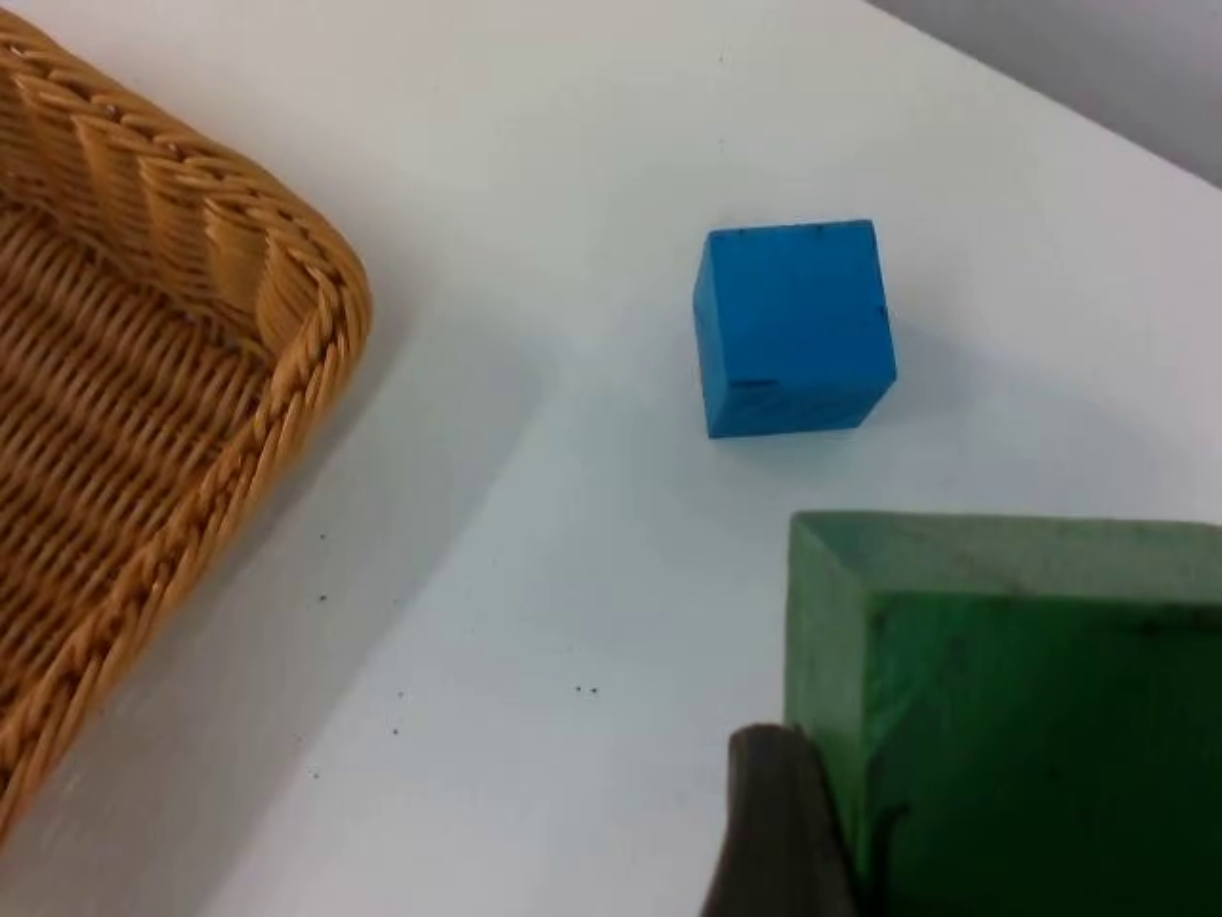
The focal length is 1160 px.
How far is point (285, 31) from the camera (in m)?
0.405
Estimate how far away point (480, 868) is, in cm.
33.7
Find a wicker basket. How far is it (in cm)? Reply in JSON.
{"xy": [184, 306], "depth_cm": 36.7}
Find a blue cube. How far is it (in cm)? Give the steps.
Location: (791, 300)
Endpoints: (787, 225), (802, 431)
Apparent span = √((802 − 787)² + (431 − 225)²) = 207 px
Actual span ≈ 6.4 cm
Distance = focal length × actual span ÷ apparent span = 1160 × 6.4 ÷ 207 = 35.9 cm
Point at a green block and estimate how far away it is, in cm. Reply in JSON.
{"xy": [1003, 682], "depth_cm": 8.8}
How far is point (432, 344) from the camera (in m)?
0.378
